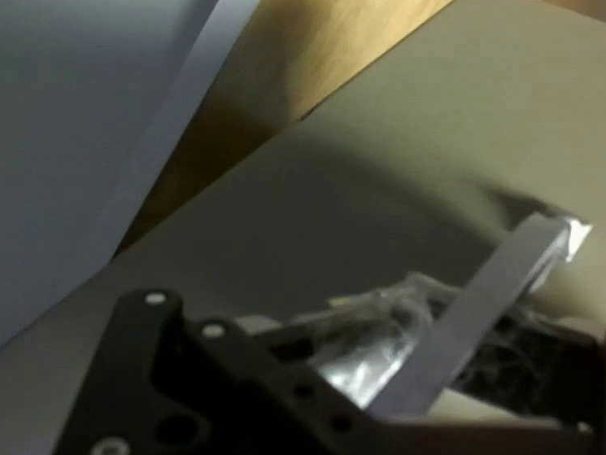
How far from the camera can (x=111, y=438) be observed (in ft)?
0.280

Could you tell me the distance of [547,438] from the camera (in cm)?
9.4

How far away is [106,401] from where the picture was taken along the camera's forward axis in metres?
0.094

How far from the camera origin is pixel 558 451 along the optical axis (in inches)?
3.57
